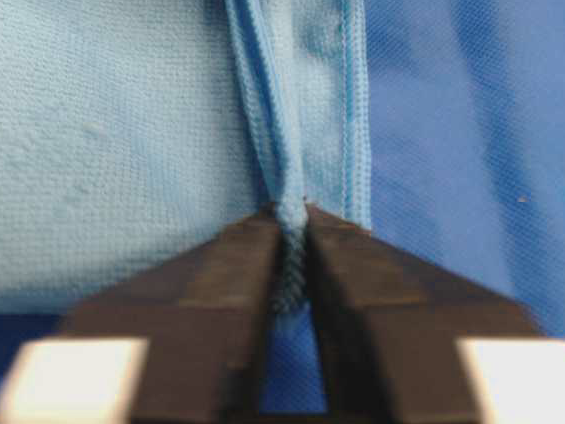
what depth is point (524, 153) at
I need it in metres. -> about 0.185 metres
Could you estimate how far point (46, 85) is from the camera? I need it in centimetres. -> about 16.8 centimetres
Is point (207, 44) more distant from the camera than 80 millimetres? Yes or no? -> yes
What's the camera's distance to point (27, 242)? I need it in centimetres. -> about 16.0 centimetres
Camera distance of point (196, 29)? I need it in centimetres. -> about 17.8 centimetres
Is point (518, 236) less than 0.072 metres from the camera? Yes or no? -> no
